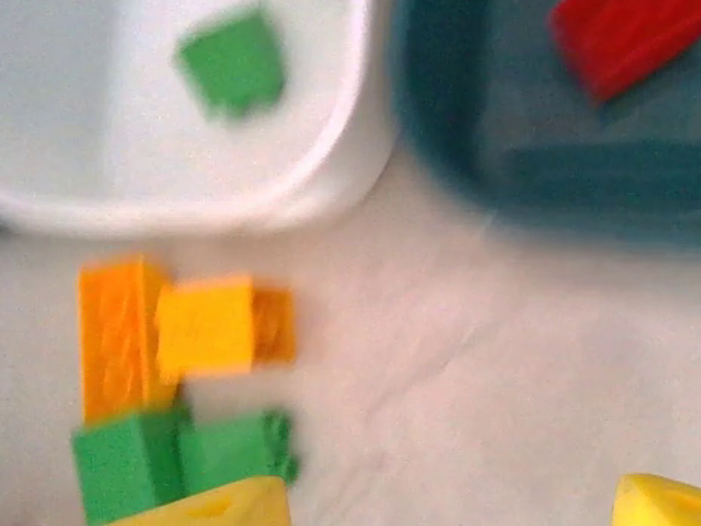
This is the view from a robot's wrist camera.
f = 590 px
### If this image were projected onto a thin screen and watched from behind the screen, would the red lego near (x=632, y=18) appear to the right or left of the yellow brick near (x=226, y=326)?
Left

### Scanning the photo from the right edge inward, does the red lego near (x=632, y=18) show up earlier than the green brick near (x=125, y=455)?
Yes

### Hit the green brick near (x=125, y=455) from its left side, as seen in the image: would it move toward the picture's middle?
Yes

